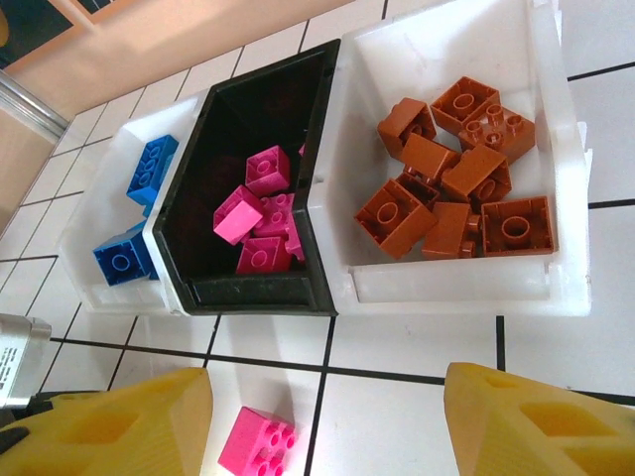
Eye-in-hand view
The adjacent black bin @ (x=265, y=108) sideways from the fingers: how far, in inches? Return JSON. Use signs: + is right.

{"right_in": -1.8}

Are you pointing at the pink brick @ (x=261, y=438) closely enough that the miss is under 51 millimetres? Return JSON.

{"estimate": false}

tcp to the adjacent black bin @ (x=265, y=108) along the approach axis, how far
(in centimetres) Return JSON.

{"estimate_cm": 26.9}

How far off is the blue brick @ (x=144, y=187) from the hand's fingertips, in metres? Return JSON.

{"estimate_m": 0.302}

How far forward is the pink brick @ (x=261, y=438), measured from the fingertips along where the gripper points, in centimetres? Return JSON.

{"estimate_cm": 7.1}

